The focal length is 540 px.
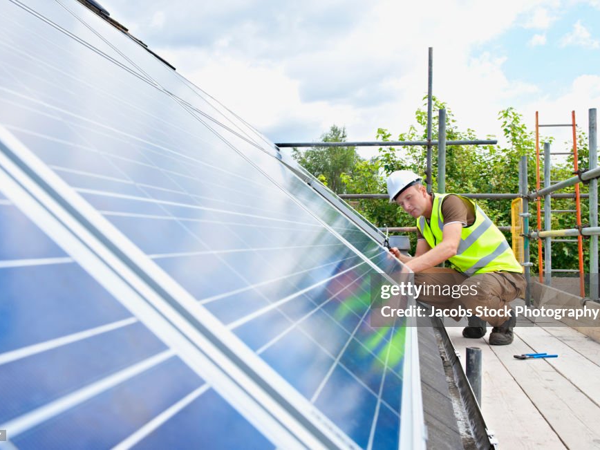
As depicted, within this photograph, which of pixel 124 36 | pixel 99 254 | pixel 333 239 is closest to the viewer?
pixel 99 254

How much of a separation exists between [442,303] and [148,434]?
4.73 metres

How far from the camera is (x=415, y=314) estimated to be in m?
2.03

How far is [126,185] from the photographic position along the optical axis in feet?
3.21

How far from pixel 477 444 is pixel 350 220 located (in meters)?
2.37

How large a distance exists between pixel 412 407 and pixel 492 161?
1566 centimetres

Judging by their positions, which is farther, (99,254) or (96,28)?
(96,28)

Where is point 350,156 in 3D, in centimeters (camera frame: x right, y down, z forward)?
(372, -508, 4015)

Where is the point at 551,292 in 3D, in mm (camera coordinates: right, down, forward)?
(2742, 732, 5895)

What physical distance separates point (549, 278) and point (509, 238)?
7.00 metres

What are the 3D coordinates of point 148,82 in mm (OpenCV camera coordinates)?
(-748, -702, 2668)

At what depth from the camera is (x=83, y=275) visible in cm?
58

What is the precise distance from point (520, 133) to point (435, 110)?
2892 millimetres

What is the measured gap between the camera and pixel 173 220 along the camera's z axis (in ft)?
3.21

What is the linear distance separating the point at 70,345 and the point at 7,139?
1.33 ft

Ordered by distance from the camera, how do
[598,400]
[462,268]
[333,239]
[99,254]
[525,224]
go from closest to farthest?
1. [99,254]
2. [333,239]
3. [598,400]
4. [462,268]
5. [525,224]

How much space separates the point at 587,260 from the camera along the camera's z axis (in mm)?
13177

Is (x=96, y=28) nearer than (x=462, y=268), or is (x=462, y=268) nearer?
(x=96, y=28)

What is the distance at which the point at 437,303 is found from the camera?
4.96 meters

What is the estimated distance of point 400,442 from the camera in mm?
731

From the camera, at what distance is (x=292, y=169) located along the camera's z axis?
14.0ft

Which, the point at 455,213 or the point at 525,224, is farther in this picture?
the point at 525,224

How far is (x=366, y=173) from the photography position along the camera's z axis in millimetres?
10871
